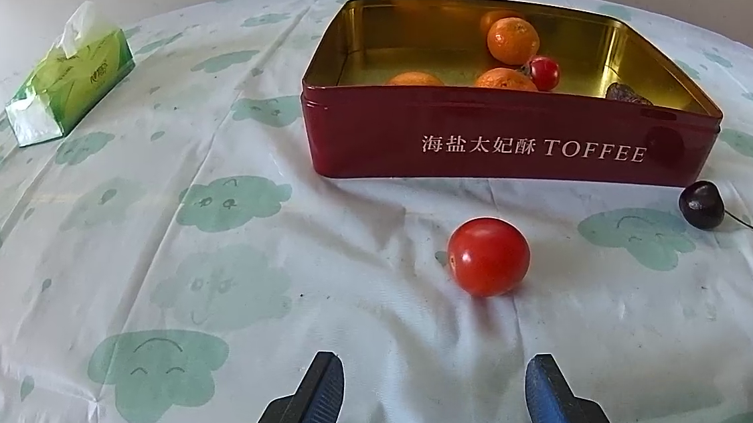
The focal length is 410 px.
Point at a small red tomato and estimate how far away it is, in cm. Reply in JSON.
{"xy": [488, 249], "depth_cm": 14.9}
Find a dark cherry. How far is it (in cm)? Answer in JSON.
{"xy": [703, 210], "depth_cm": 18.7}
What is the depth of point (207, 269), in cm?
16.7
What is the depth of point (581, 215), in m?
0.199
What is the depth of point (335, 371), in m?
0.114
